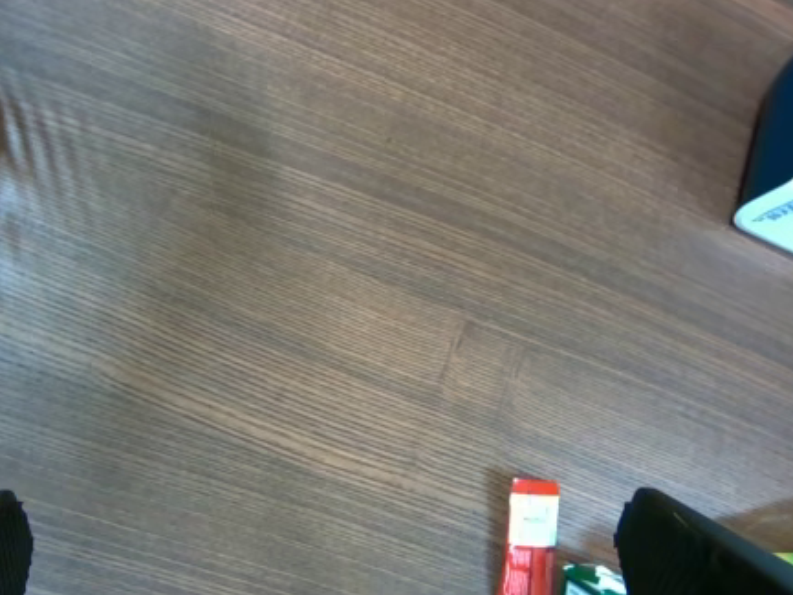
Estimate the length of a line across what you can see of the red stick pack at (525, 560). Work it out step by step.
Physical size: about 2.6 cm
Edge pixels: (504, 559), (553, 563)
Apparent size = sqrt((553 - 504)^2 + (563 - 559)^2) = 49 px
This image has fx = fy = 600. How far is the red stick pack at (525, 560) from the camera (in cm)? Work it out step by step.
Distance = focal length * physical size / apparent size = 600 * 2.6 / 49 = 31.8 cm
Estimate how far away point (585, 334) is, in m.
0.330
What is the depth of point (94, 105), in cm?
29.8
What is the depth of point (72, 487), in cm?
27.3
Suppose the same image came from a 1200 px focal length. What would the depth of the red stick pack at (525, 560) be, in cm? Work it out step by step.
Distance = focal length * physical size / apparent size = 1200 * 2.6 / 49 = 63.7 cm
